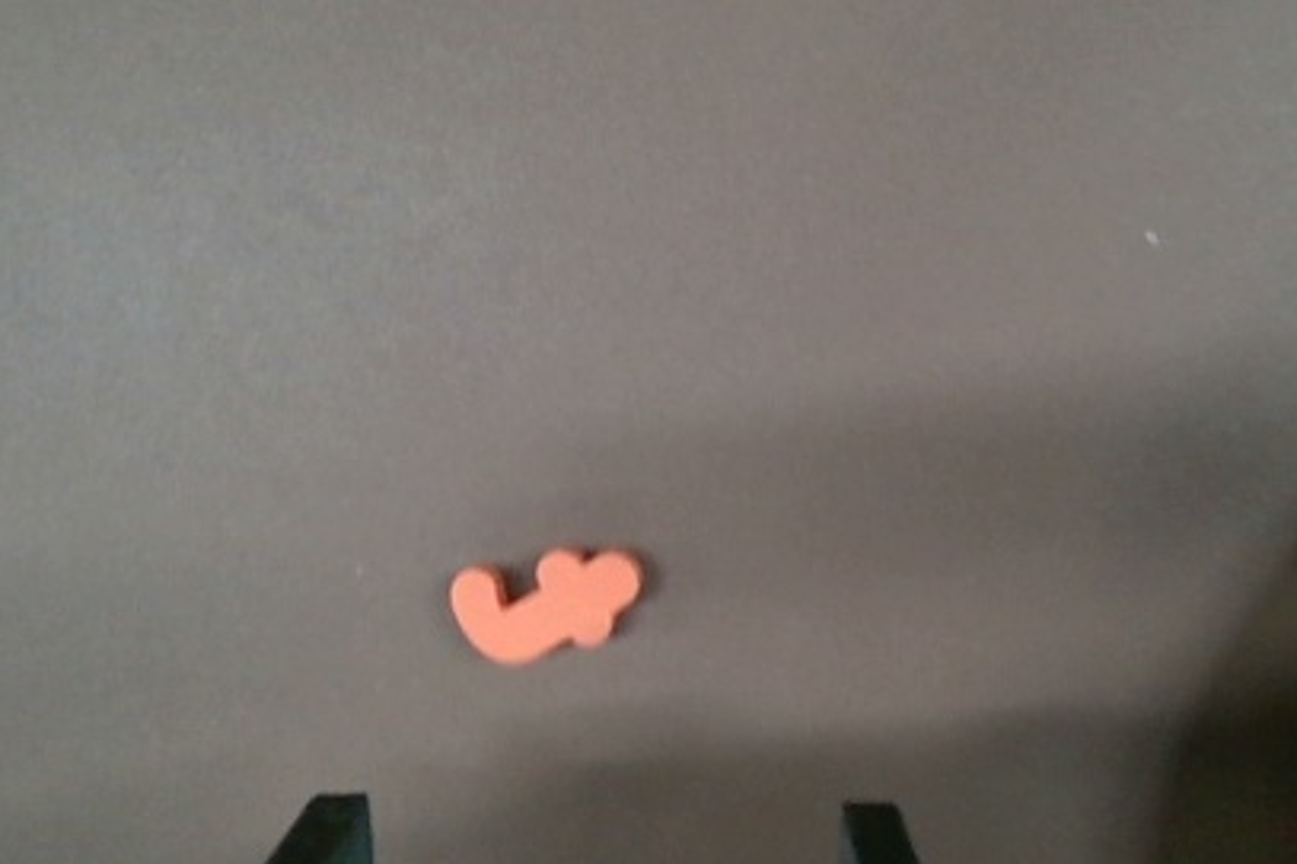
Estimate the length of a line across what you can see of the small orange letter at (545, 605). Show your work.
Physical size ~ 3.1 cm
Edges: (461, 624), (639, 586)
Size in the image = sqrt((639 - 461)**2 + (624 - 586)**2) = 182 px
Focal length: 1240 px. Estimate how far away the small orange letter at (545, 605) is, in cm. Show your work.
Depth = focal length * physical size / size in the image = 1240 * 3.1 / 182 = 21.1 cm
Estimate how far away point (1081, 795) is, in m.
0.211
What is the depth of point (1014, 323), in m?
0.208
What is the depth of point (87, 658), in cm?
21.7
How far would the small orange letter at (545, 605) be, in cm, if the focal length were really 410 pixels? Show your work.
Depth = focal length * physical size / size in the image = 410 * 3.1 / 182 = 7.0 cm
